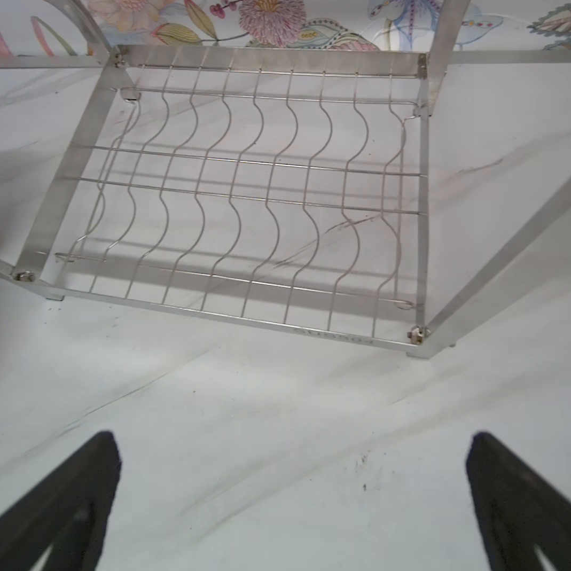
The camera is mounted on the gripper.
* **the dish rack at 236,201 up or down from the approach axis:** Down
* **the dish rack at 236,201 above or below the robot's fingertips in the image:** Above
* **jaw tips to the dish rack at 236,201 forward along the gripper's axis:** 31.7 cm
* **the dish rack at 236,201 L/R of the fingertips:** Left
